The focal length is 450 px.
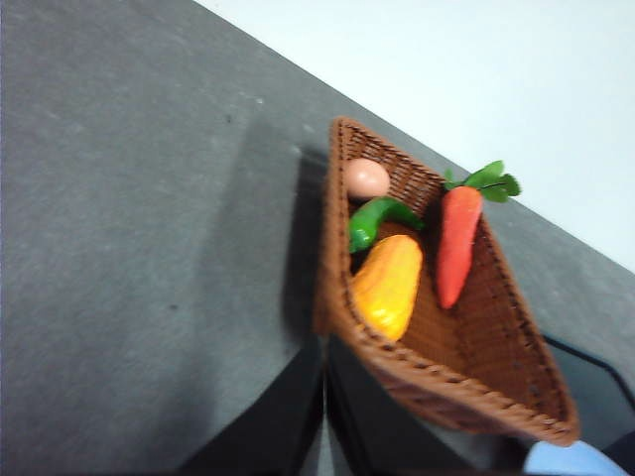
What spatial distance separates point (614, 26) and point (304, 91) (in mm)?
489

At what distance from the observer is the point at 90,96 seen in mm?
352

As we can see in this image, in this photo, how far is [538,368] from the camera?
0.332 meters

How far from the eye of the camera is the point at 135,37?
0.461 metres

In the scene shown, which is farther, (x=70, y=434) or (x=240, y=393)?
(x=240, y=393)

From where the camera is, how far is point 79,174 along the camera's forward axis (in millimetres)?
288

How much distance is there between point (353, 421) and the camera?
0.079 m

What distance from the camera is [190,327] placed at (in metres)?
0.255

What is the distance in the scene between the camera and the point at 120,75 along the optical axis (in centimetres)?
39.6

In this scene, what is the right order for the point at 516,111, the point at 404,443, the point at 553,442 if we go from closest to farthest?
the point at 404,443
the point at 553,442
the point at 516,111

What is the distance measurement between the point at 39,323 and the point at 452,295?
0.312 meters

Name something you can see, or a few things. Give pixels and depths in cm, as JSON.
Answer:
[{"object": "red-orange carrot", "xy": [456, 242], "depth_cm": 43.1}, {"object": "corn", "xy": [390, 286], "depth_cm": 29.4}, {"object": "green vegetable", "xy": [373, 219], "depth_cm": 38.3}, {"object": "brown wicker basket", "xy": [452, 399], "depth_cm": 24.7}]

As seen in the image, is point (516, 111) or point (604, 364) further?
point (516, 111)

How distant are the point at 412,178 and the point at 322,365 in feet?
1.335

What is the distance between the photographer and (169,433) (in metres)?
0.209

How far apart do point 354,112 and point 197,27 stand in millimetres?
252

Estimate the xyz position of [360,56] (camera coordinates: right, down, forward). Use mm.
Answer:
(55, -281, 694)

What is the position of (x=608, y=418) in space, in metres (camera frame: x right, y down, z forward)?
(0.291, 0.185, 0.463)
